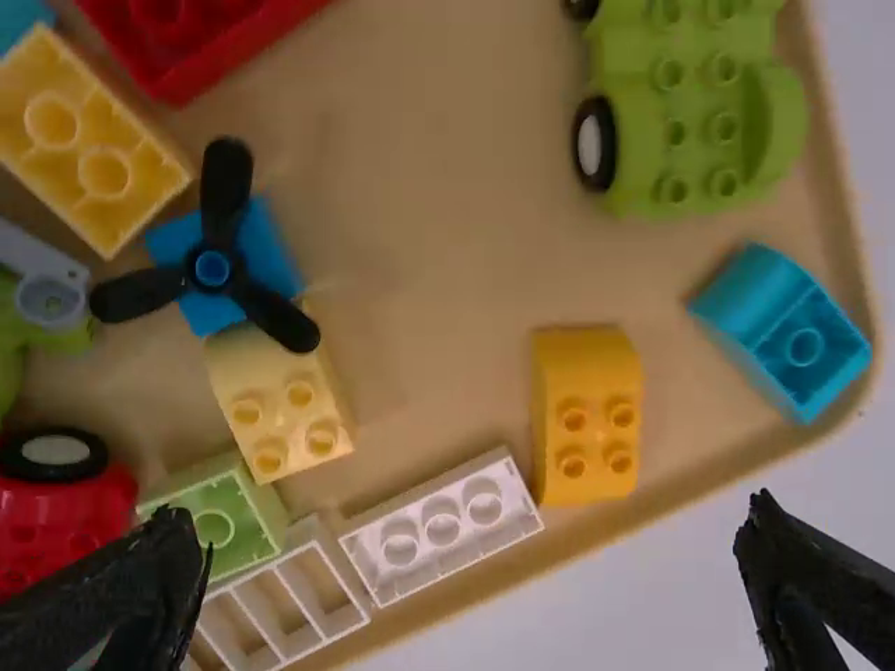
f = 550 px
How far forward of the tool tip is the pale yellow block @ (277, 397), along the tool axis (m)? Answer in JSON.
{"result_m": 0.071}
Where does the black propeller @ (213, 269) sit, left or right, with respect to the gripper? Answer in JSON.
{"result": "left"}
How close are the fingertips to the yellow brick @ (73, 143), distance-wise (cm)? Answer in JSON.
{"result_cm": 14.3}
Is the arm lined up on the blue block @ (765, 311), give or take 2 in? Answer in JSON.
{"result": false}
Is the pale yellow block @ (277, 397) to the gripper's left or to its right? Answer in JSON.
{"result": "left"}
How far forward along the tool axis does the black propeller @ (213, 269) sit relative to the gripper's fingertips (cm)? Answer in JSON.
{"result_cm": 7.5}
